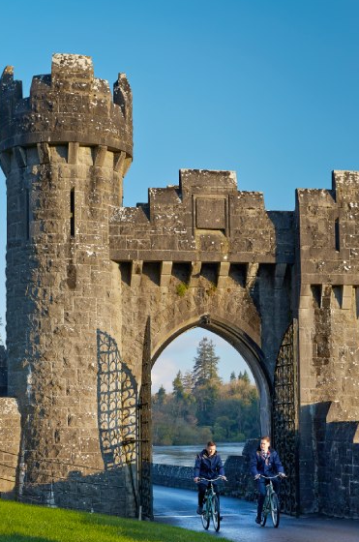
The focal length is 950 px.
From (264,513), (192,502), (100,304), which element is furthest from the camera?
(192,502)

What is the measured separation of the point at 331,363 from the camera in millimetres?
19695

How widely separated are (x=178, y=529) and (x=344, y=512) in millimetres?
5787

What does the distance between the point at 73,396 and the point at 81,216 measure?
11.7ft

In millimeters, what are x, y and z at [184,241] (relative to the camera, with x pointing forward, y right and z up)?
(19398, 99, 600)

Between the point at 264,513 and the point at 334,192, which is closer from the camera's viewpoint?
the point at 264,513

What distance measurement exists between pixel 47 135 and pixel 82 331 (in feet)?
12.8

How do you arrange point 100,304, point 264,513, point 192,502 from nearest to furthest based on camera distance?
point 264,513 < point 100,304 < point 192,502

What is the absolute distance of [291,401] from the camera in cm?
1942

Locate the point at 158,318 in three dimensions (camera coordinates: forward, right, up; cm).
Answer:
(1977, -44, -100)

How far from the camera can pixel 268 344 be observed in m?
20.2

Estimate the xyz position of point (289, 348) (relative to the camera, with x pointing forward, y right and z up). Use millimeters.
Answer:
(19664, 2286, -1614)

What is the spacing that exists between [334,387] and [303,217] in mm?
3582

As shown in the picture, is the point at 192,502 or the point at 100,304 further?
the point at 192,502

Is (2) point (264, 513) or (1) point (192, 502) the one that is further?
(1) point (192, 502)

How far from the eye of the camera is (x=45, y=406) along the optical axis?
60.1ft

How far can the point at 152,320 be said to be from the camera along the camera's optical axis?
19735 millimetres

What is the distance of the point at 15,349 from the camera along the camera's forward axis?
1882cm

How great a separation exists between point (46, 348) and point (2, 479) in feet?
8.56

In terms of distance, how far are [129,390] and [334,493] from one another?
4543 millimetres

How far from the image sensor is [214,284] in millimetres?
20088

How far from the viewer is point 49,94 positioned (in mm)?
18871

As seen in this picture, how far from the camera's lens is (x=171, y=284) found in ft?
65.2
